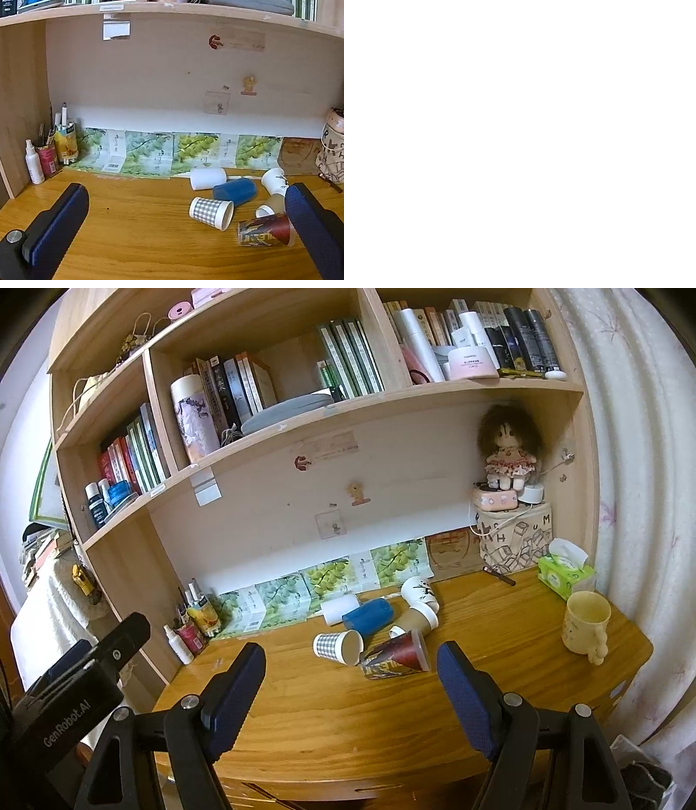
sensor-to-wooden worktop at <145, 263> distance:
41.2 cm
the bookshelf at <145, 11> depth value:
31.9 cm
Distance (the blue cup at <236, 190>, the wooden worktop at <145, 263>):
27.3 cm
